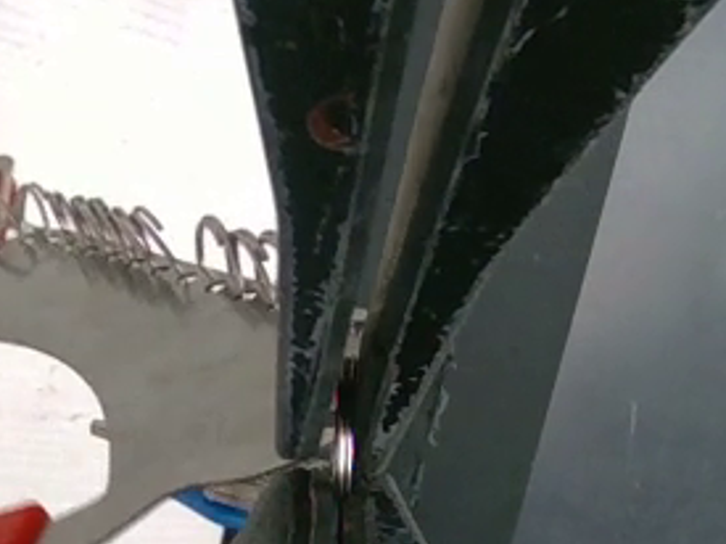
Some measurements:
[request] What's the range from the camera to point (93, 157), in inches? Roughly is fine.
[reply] It's roughly 15 in from the lens.
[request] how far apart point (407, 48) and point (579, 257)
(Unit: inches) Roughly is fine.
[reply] Around 17 in, point to point.
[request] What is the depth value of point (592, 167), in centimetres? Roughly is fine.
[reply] Maybe 52 cm.
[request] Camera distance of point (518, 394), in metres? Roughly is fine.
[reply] 0.52 m.
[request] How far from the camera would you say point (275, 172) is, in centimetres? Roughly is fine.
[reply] About 11 cm from the camera.
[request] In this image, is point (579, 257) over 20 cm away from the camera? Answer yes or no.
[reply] Yes
